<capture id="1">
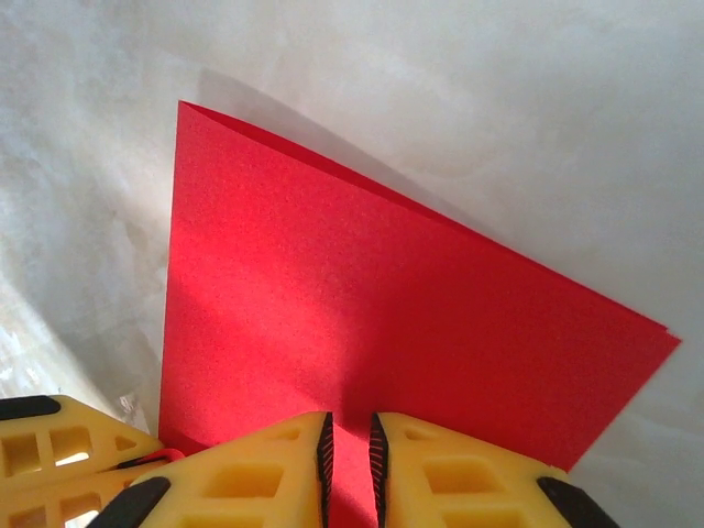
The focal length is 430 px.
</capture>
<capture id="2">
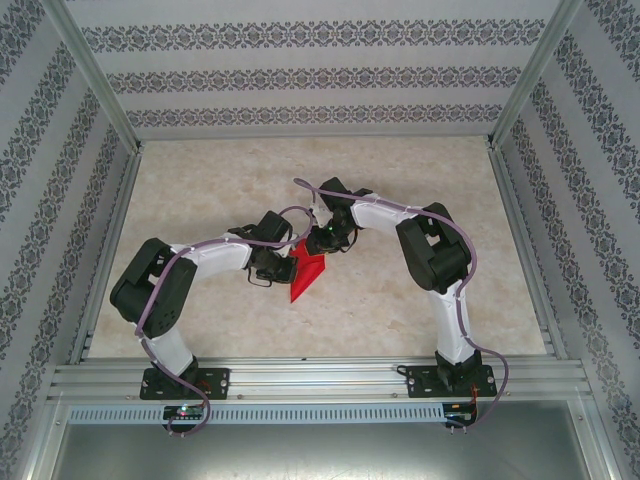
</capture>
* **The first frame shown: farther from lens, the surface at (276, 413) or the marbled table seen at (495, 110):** surface at (276, 413)
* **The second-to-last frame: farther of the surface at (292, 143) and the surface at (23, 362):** surface at (23, 362)
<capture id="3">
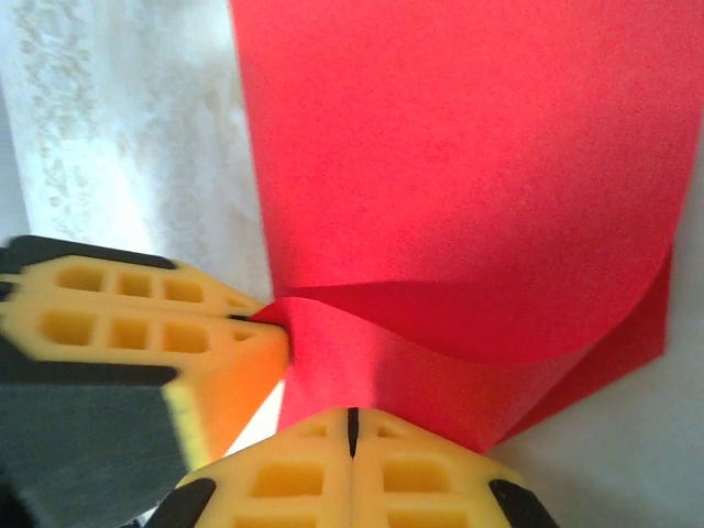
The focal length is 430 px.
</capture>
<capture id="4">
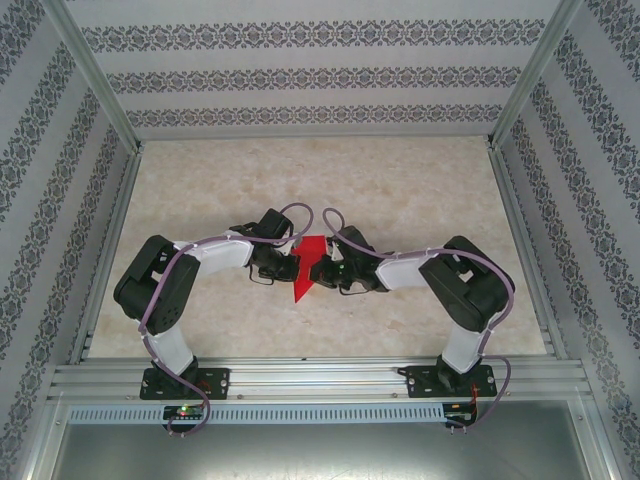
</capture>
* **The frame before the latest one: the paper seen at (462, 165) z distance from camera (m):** 0.074
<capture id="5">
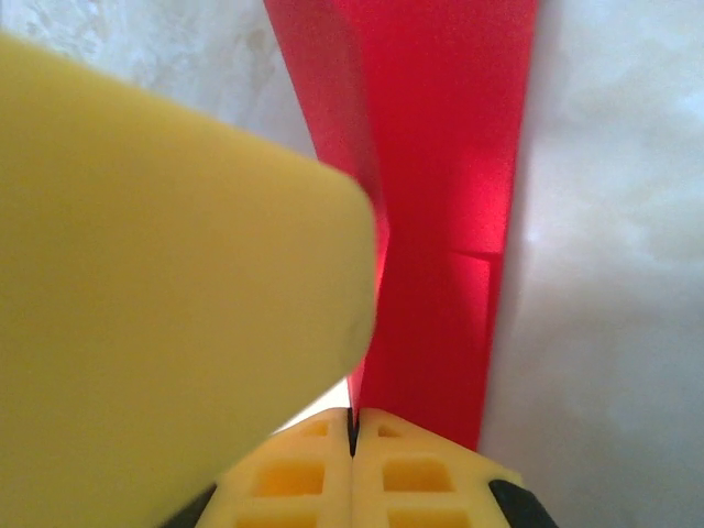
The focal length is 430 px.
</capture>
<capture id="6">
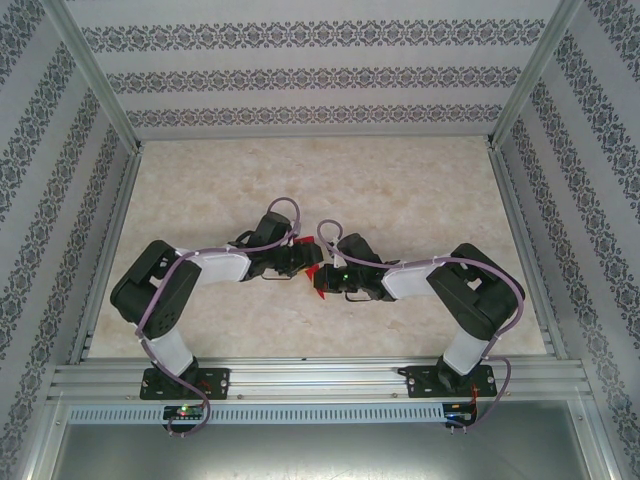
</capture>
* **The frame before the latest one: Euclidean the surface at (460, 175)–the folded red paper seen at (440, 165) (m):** 0.005
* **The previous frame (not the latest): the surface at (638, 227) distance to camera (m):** 0.068
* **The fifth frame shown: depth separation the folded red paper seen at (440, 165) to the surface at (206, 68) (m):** 0.068
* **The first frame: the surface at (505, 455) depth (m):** 0.070
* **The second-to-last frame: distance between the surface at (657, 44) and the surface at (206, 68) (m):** 0.142
